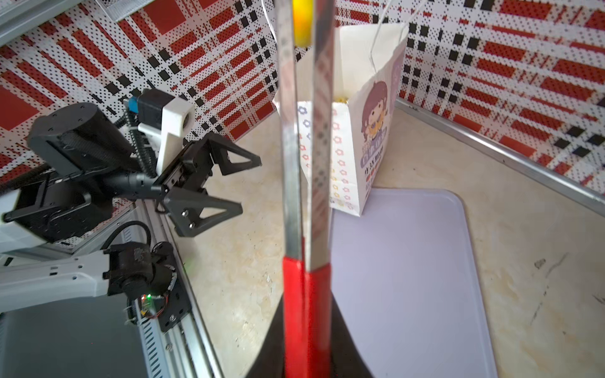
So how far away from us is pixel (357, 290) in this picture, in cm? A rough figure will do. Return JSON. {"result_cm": 41}
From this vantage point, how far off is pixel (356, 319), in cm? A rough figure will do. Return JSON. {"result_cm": 39}
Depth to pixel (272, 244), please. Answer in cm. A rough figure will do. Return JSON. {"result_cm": 50}
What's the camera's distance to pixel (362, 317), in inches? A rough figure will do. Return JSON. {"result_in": 15}
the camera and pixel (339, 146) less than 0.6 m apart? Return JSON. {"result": true}
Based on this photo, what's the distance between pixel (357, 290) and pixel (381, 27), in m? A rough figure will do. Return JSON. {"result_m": 0.45}
